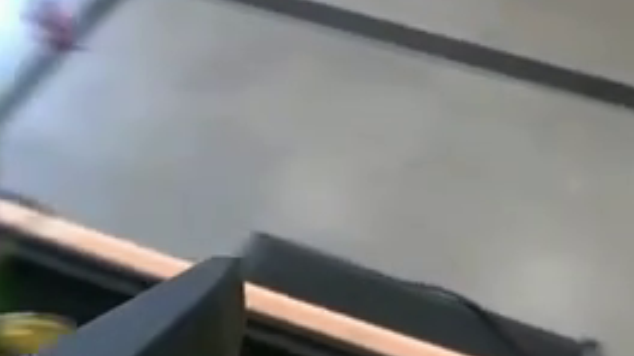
Say the depth of point (169, 313). Reply in plain English. -> I'd say 0.09 meters.
I want to know how far point (298, 1) is from the camera. Reply in plain English. -> 1.97 meters, roughly.
For this photo, is point (140, 22) or point (61, 263) closer to the camera? Reply in plain English. -> Point (61, 263), I think.
please estimate depth for point (99, 15)
Reply in plain English. -> 2.01 meters or so.
